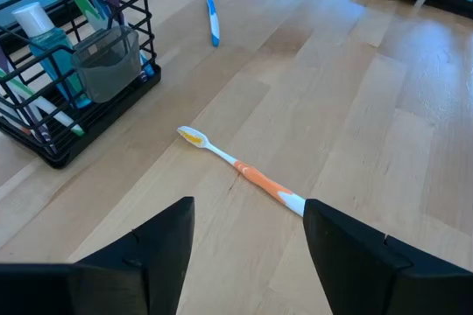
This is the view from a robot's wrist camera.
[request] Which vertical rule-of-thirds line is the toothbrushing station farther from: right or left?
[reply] right
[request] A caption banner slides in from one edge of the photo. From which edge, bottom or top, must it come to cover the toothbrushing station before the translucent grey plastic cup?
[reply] bottom
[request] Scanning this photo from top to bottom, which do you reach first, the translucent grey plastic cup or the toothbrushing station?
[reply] the translucent grey plastic cup
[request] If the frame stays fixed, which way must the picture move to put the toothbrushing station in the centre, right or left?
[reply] right
